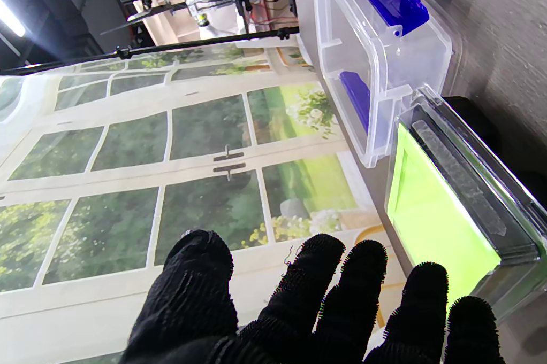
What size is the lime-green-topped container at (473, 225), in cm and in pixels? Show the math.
Actual size ≈ 13.6 cm
Edge pixels: (394, 143), (533, 297)
Size in pixels = √((533 - 394)² + (297 - 143)²) = 207 px
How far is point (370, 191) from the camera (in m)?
0.582
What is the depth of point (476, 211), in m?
0.160
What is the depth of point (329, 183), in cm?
60.4
